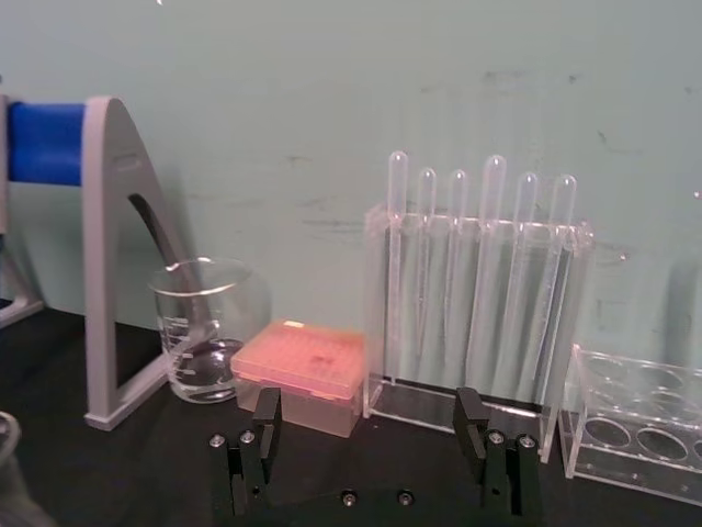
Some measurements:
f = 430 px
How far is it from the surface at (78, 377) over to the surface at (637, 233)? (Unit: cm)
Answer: About 53.9 cm
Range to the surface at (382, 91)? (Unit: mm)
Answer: About 357 mm
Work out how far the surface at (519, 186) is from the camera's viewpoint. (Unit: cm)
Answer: About 34.2 cm
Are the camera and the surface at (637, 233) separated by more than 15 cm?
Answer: Yes
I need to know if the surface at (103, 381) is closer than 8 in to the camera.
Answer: No
